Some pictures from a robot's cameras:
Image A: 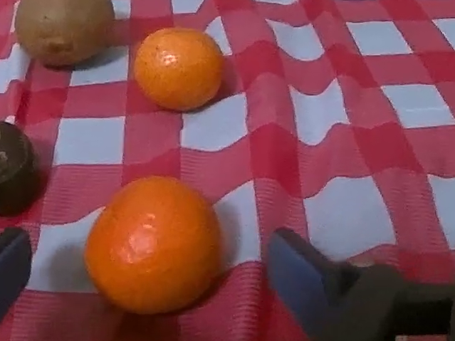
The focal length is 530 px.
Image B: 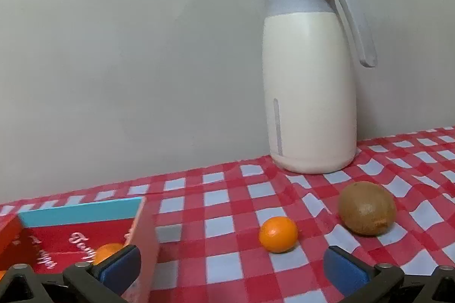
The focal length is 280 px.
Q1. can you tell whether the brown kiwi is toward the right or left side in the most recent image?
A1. Right.

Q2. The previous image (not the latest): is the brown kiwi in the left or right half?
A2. Left.

